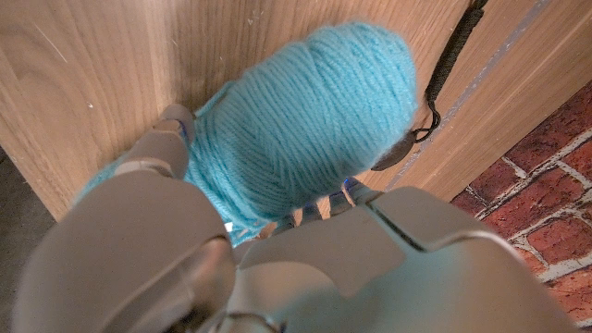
Find the distance between the point at (299,85) and the teal yarn at pixel (304,129). Reply in plain English. About 2.5 cm, straight-line.
What is the direct line distance between the point at (418,180) and the point at (204,80)? Reply in plain English. I get 40.7 cm.
Depth comparison between the teal yarn at pixel (304,129) and the point at (110,104): which is farther? Reply in plain English. I think the point at (110,104).
How far apart, point to point, are the point at (131,143) and the point at (110,104)? Reply in plain English. Roughly 3.5 cm in a straight line.
